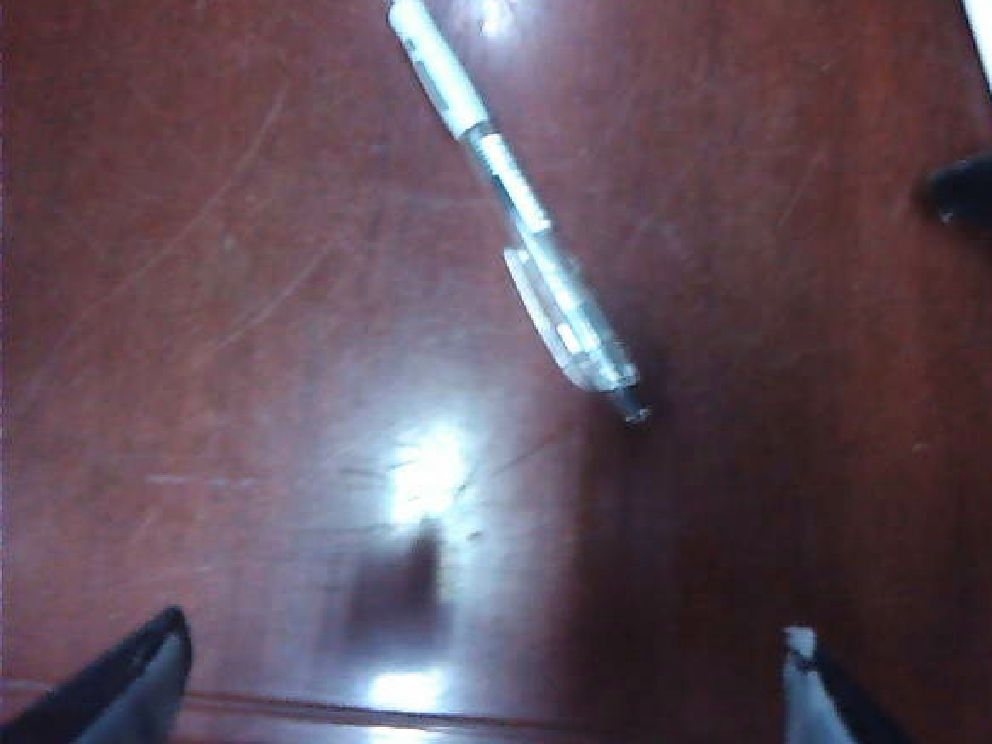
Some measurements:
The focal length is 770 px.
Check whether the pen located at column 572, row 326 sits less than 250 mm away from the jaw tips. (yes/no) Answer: yes
